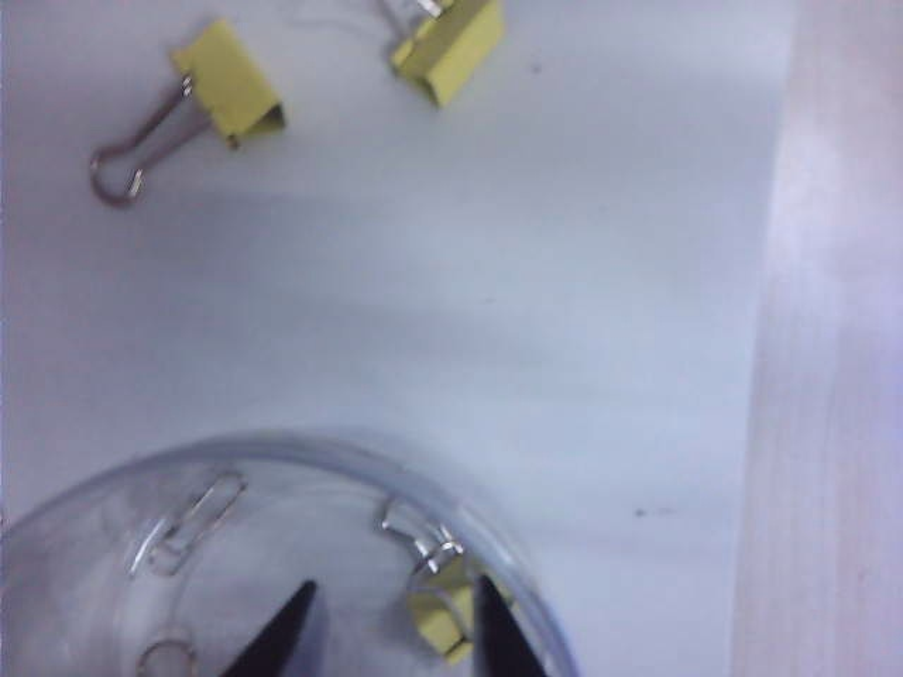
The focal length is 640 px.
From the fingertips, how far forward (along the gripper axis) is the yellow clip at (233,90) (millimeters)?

95 millimeters

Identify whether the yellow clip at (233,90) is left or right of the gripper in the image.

left

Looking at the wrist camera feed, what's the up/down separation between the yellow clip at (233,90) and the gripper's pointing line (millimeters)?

57 millimeters up

